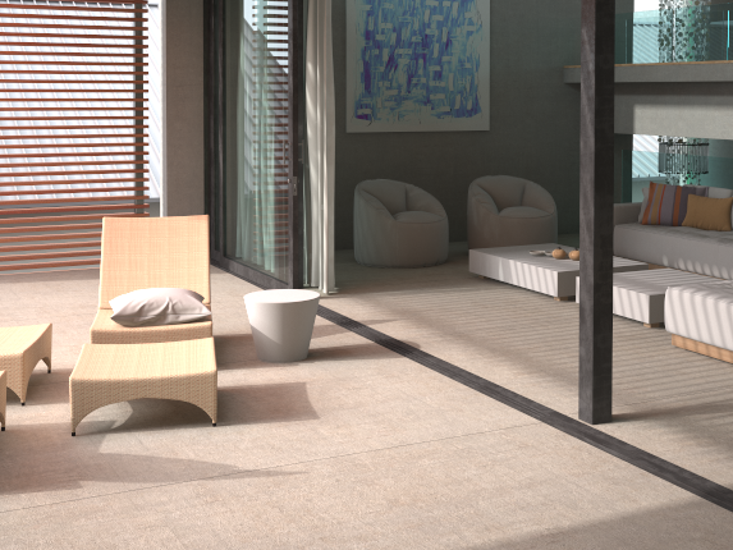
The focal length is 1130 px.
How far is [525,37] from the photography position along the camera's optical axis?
41.1 ft

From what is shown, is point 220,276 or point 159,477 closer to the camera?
point 159,477

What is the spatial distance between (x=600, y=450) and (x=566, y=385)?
1106 mm

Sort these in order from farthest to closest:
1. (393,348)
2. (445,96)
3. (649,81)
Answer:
(445,96) > (649,81) > (393,348)

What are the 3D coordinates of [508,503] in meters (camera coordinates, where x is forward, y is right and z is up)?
(4.74, 0.59, -0.93)

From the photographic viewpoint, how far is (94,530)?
4.60 meters

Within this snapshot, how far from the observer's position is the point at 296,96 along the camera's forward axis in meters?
8.92

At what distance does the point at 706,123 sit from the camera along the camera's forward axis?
11.0 meters

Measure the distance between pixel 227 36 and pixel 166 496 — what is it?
20.8 ft

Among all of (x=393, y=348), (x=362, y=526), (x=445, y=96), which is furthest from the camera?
(x=445, y=96)

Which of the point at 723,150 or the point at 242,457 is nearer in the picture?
the point at 242,457

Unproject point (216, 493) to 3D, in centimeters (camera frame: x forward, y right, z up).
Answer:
(496, -62, -90)

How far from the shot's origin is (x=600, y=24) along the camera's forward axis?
539 cm

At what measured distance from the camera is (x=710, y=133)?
36.1 feet

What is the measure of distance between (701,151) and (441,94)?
10.7 ft

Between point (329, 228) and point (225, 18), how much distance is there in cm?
247

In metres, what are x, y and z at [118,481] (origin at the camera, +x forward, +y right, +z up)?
(5.14, -1.05, -0.87)

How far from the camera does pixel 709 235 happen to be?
9.83 metres

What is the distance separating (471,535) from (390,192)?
696 cm

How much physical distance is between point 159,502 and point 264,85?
533cm

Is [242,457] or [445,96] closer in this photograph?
[242,457]

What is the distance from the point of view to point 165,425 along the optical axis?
5950 mm

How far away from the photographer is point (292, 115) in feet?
29.3
